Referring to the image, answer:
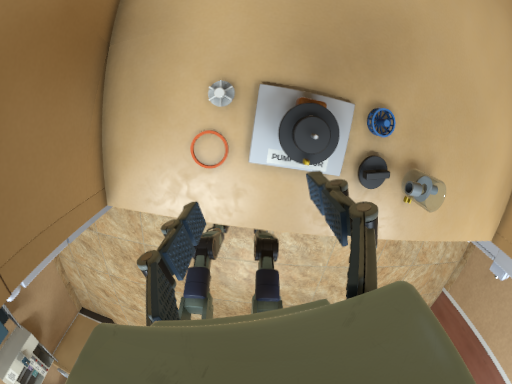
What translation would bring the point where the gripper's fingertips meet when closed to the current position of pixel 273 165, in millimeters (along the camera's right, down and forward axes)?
(28, -53, 157)

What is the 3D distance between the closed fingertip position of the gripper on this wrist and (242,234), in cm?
124.4

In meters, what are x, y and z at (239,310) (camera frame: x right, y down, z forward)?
(-0.142, 1.023, 1.673)

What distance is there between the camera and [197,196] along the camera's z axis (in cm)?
35.8

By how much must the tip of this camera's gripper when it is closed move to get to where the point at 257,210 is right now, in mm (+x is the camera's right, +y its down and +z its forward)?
(4, 19, 198)

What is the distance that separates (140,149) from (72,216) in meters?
0.164

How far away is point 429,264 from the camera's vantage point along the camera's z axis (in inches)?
61.84

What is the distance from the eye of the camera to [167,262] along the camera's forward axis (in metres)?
0.119

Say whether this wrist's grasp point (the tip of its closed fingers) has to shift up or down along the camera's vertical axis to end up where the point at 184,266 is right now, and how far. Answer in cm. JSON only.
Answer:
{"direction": "down", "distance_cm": 3.7}

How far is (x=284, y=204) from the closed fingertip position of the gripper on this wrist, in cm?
20.1

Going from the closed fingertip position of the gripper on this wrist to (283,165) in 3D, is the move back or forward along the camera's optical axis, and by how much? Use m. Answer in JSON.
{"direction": "forward", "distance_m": 0.157}

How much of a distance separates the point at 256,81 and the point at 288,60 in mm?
59

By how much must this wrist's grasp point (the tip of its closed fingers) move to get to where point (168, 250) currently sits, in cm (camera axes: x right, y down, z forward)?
(-5.0, 2.2, -5.1)

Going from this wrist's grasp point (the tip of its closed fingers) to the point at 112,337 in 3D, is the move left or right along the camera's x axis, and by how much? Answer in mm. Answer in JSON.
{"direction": "left", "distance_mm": 39}

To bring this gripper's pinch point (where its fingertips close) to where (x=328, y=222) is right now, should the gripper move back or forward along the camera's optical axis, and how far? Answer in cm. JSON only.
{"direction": "back", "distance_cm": 3.5}

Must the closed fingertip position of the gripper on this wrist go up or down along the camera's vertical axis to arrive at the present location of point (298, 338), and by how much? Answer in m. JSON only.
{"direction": "down", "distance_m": 0.017}

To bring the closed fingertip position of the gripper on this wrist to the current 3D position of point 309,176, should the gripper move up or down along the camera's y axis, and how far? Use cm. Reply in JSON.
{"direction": "up", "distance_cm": 2.5}

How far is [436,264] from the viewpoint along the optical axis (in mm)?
1580

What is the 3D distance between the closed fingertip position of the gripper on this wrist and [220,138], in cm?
18.8

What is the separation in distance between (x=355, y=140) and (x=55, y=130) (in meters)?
0.457
